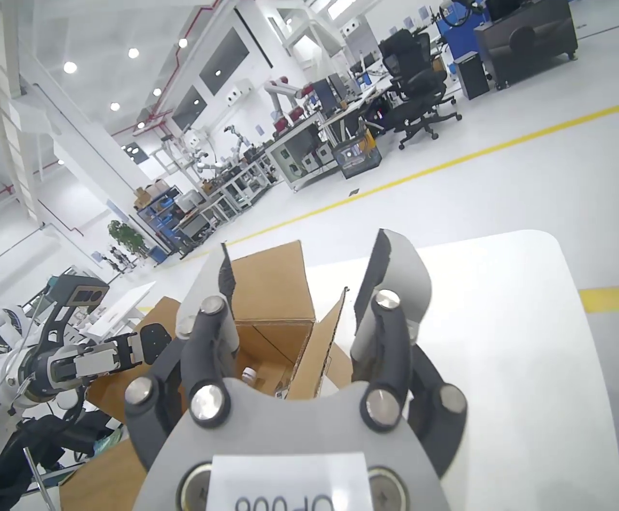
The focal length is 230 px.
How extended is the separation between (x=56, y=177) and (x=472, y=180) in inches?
327.34

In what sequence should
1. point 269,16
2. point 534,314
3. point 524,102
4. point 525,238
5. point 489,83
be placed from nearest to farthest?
point 534,314
point 525,238
point 524,102
point 489,83
point 269,16

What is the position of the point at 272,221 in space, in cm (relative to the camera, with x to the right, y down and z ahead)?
(-45.4, -40.5, 341.0)

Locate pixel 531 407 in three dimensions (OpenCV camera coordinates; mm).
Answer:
(268, 185, 246)

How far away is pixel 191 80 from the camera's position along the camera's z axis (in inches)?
245.09

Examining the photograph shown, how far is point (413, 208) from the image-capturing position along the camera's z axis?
1731 mm

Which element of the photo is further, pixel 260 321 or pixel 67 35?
pixel 67 35

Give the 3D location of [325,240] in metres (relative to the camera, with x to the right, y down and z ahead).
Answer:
(0.193, -0.076, 2.127)

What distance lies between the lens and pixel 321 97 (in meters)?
2.80

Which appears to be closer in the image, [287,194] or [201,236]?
[287,194]

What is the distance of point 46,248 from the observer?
203.17 inches

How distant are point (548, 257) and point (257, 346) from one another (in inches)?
21.54

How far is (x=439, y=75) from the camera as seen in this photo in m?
2.39

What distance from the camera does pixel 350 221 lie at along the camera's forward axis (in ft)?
6.94

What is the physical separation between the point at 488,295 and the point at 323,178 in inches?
134.40

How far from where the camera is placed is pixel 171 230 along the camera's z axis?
4896 millimetres

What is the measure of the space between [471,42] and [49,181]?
892.5cm

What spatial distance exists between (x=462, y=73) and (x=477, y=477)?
374.0 cm

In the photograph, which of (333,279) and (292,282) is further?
(333,279)

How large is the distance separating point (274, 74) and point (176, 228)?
4.61 meters

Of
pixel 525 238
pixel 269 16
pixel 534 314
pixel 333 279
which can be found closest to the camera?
pixel 534 314

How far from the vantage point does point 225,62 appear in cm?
599.9

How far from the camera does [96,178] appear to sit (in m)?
4.33
